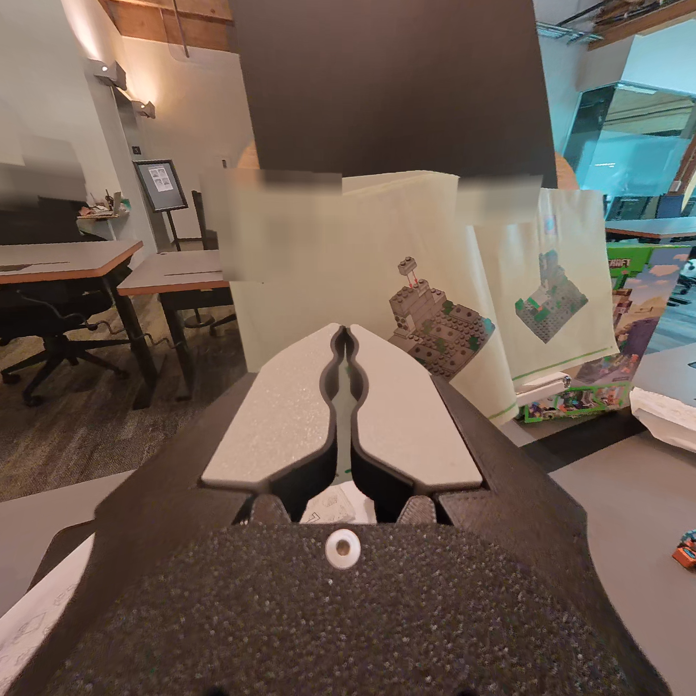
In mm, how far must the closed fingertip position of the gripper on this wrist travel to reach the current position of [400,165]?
149

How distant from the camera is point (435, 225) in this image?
19.9 centimetres

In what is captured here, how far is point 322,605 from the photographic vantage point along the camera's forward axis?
4.3 centimetres

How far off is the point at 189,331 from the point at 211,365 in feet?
2.189

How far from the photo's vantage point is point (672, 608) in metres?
0.264

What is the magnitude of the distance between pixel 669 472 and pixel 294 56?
0.622 metres

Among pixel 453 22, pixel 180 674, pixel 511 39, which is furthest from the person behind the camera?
pixel 511 39

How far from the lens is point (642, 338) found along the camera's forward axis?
1.446ft

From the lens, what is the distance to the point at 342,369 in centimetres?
18.7

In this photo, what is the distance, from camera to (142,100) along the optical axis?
4.860 metres

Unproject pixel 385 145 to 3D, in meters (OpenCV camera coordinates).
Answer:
(0.027, -0.146, 0.210)

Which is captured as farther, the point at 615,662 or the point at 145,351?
the point at 145,351

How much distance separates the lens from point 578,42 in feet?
13.991

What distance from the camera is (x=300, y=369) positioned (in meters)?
0.097

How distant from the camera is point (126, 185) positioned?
351.9cm

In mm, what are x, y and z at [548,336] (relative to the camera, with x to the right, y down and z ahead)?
(193, -11, 280)

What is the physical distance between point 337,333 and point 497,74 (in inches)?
11.88

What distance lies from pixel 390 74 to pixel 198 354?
2.152 meters

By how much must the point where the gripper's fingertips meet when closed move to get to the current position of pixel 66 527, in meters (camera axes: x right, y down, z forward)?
(-0.309, 0.207, 0.179)

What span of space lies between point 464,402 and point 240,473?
6.2cm

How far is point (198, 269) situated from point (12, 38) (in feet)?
11.472

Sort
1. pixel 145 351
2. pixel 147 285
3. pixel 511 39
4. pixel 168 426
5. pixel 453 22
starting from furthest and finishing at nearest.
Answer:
pixel 145 351
pixel 168 426
pixel 147 285
pixel 511 39
pixel 453 22

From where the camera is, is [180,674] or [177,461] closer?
[180,674]

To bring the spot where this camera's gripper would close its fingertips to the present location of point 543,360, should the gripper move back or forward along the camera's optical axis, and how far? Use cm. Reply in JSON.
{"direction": "forward", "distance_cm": 13.4}

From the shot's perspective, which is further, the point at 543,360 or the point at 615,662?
the point at 543,360

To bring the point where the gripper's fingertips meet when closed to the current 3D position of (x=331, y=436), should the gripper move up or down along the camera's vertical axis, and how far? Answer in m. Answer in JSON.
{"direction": "down", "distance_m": 0.032}

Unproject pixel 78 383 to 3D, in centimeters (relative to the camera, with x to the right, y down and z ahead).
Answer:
(-161.7, 21.4, 175.4)
